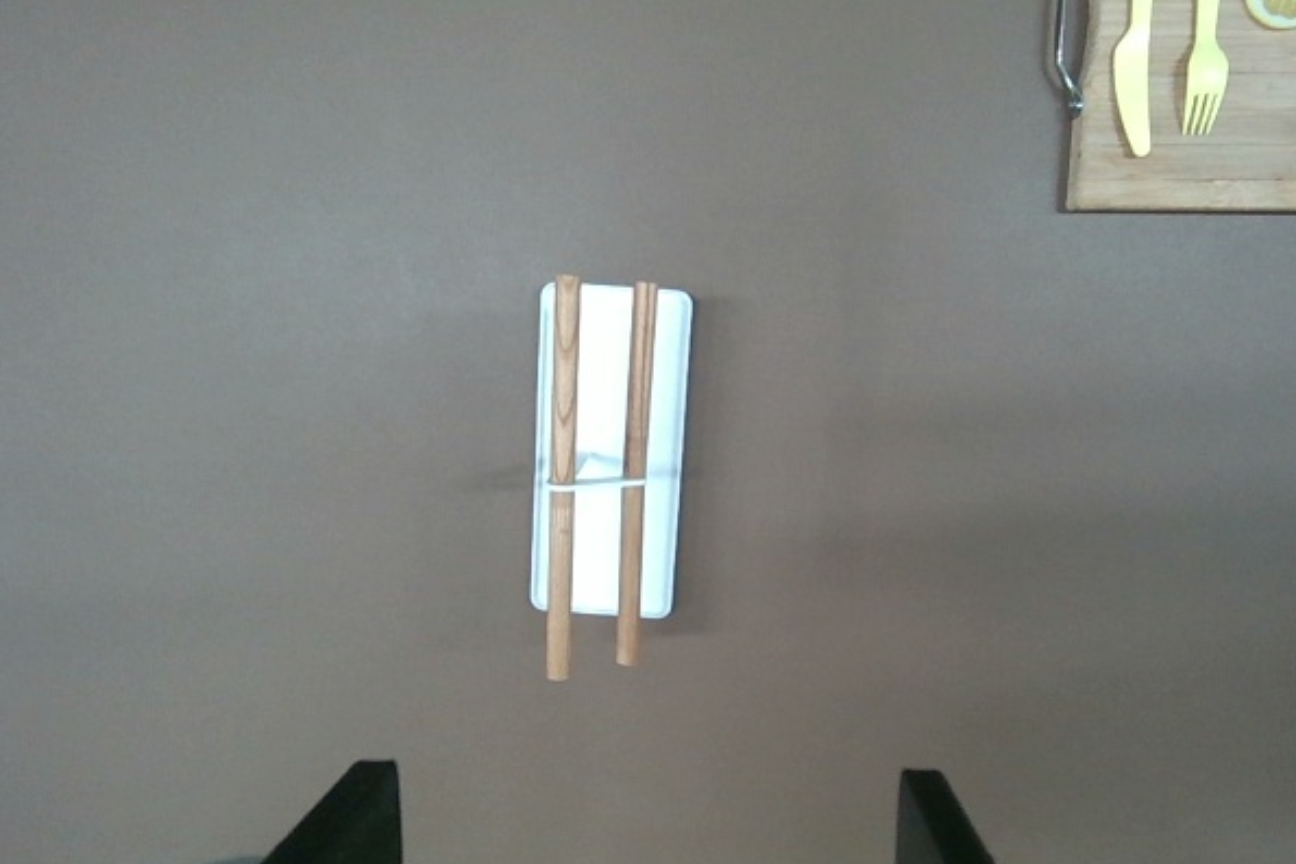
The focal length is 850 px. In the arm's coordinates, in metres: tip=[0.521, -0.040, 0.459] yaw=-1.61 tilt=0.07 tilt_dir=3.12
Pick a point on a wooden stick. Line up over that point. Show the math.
Wooden stick: pixel (645, 292)
Where the gripper would land: (688, 480)
Gap right in the image ≈ -0.020 m
Gap up in the image ≈ 0.126 m
Image right, in the arm's axes = (cos(yaw), sin(yaw)) = (cos(-1.61), sin(-1.61)) = (-0.039, -0.999)
Image up, in the arm's axes = (-sin(yaw), cos(yaw)) = (0.999, -0.039)
Move = gap right * image right + gap up * image up = -0.020 * (-0.039, -0.999) + 0.126 * (0.999, -0.039) = (0.127, 0.015) m
Goal = tip + move = (0.521, -0.040) + (0.127, 0.015) = (0.648, -0.025) m
Length of the move = sqrt(0.127^2 + 0.015^2) = 0.128 m
Already lined up (within 0.02 m)? 0.128 >= 0.02, so no
